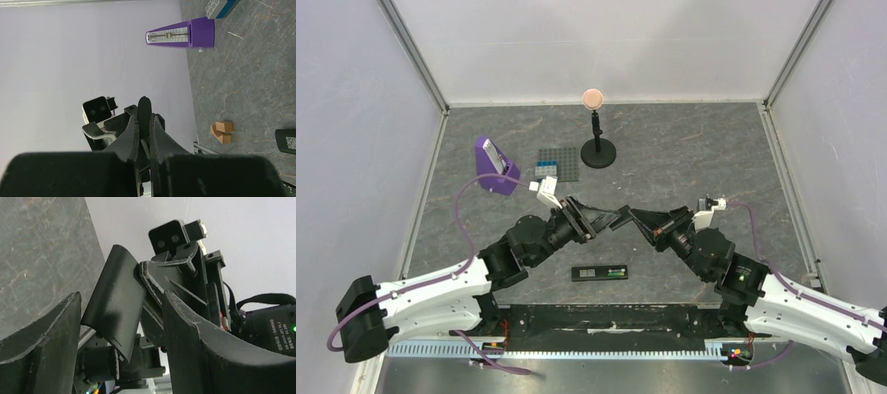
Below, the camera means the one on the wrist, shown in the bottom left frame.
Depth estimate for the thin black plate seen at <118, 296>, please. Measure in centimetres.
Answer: roughly 15 cm
